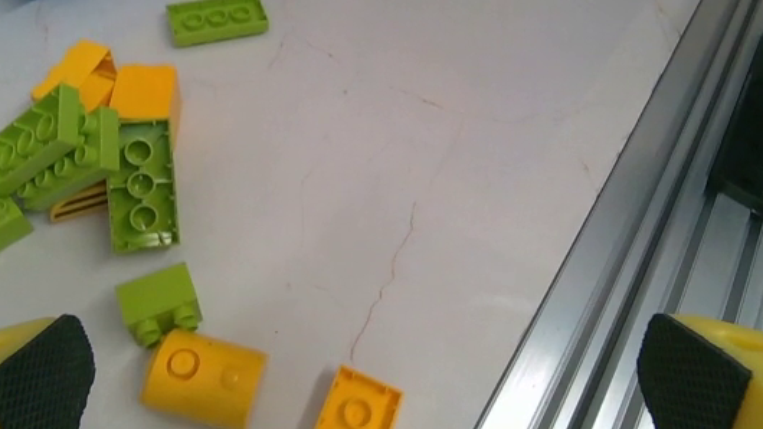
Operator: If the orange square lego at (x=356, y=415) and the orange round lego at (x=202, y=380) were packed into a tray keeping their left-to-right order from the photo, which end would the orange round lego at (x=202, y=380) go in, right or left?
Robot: left
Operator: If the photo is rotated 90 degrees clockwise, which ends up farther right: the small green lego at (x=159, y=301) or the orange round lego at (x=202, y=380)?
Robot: the small green lego
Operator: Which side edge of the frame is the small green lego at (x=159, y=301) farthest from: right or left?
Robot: right
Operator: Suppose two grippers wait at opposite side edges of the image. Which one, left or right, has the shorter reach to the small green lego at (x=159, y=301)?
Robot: left
